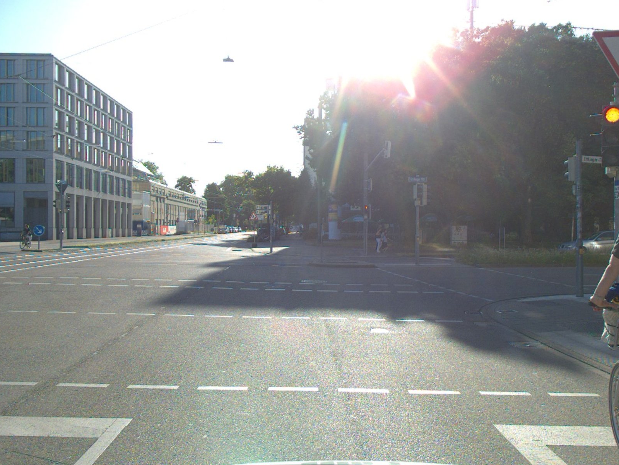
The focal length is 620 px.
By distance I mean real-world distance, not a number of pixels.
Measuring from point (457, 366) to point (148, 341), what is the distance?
419 cm

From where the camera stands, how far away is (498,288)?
1727cm

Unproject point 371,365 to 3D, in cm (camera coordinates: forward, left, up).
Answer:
(739, -74, -149)

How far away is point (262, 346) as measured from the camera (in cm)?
854

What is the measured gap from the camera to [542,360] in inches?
310

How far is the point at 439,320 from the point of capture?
445 inches

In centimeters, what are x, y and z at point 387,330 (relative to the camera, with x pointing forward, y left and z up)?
(1030, -130, -153)

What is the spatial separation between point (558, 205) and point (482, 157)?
5.95 meters

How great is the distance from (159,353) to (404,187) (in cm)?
3721

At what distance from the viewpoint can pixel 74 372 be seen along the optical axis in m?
6.77

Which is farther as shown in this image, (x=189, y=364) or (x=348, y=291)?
(x=348, y=291)

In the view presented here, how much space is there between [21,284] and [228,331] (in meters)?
9.20

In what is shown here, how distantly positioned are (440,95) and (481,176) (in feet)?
19.5

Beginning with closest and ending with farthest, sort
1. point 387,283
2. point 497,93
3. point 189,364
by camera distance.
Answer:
point 189,364 < point 387,283 < point 497,93

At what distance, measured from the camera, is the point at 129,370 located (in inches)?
275

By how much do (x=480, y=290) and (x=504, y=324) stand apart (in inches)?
220

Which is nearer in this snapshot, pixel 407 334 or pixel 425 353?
pixel 425 353

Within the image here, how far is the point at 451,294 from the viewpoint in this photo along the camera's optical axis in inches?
615

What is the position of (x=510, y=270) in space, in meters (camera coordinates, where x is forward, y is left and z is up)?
(22.65, -7.31, -1.30)

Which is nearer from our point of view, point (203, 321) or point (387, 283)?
point (203, 321)

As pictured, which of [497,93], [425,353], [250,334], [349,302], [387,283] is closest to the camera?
[425,353]

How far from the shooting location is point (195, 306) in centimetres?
1257

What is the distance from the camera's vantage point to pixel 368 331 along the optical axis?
9.87 meters
